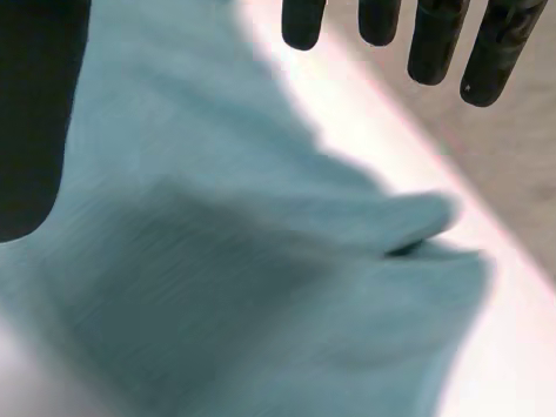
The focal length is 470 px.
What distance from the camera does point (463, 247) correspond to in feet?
1.788

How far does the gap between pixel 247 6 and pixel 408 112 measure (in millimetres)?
282

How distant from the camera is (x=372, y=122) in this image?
0.632 metres

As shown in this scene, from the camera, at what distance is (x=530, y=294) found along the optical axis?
56.6 centimetres

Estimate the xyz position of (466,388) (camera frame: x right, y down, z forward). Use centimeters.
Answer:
(16.6, 15.8, 40.3)

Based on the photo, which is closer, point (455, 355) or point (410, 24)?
point (455, 355)

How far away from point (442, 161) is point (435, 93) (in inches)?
3.92

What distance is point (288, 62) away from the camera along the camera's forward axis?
605 mm

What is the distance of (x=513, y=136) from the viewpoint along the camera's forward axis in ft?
2.011

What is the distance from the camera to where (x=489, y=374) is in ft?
1.406

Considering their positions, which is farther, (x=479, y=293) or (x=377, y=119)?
(x=377, y=119)

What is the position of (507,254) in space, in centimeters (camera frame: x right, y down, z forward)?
(30.0, 6.0, 59.9)

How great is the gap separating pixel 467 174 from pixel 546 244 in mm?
139

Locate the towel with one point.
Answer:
(268, 305)

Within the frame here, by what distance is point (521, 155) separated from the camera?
61.0cm

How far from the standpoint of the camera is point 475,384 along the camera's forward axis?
0.410m

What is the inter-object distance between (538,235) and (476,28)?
11.49 inches
